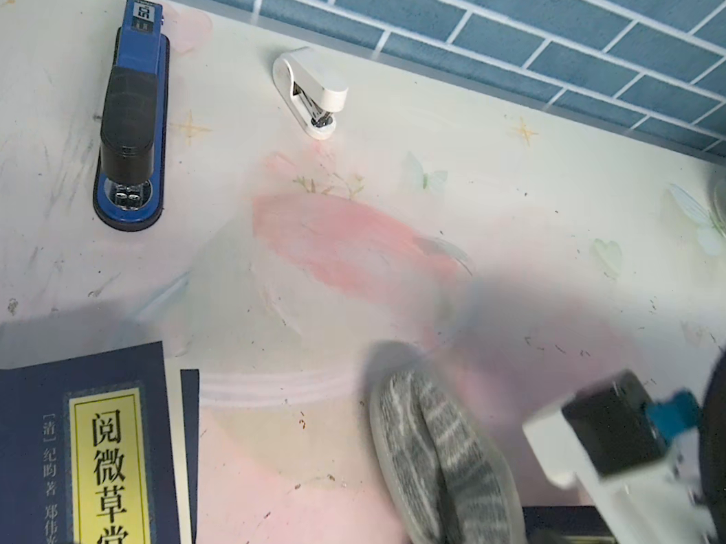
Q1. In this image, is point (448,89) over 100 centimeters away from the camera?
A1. Nope.

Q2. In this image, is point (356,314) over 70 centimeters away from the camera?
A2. Nope.

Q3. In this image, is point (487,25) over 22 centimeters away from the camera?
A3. Yep.

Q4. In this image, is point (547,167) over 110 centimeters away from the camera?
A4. Nope.

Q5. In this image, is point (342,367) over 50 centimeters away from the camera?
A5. Nope.

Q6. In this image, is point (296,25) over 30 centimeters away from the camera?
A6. Yep.

